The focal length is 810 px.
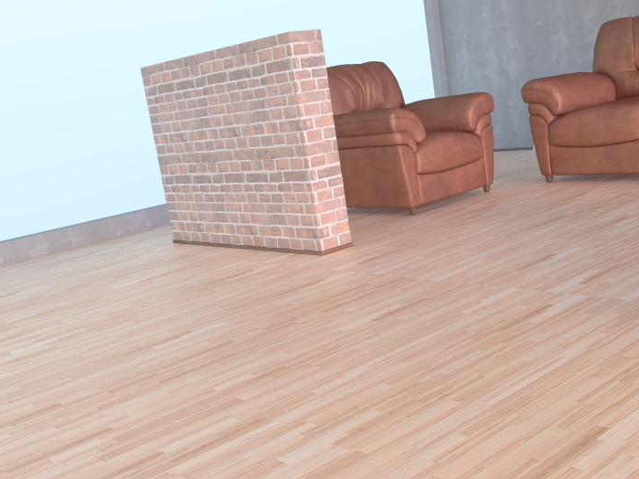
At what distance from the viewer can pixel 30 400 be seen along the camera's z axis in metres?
2.44

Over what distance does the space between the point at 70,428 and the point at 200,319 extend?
963 mm

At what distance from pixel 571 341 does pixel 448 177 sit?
269 centimetres

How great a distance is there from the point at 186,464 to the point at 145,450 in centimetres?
17

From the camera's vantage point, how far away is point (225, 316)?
3064 millimetres

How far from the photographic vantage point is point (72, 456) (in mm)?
1970

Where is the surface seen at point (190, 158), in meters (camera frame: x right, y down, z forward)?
(-0.73, -0.46, 4.64)

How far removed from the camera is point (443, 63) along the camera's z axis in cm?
774

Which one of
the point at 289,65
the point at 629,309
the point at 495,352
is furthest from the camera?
the point at 289,65

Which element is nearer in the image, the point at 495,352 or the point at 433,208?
the point at 495,352

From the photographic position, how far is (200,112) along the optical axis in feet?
14.6

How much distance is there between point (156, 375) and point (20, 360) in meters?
0.69

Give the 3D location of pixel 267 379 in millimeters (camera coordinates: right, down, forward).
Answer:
(-148, 399, 2297)

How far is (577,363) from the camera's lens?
6.74ft

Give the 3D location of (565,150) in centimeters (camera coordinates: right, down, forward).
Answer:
(152, -55, 497)

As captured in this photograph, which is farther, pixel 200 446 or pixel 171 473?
pixel 200 446

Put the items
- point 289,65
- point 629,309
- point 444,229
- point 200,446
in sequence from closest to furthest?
point 200,446, point 629,309, point 289,65, point 444,229

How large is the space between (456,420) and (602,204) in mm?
2653

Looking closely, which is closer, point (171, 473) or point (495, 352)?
point (171, 473)

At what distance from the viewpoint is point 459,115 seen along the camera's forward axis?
4.99m

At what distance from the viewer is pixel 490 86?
7.41 m

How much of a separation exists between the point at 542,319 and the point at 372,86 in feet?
10.2

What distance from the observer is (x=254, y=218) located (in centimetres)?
430
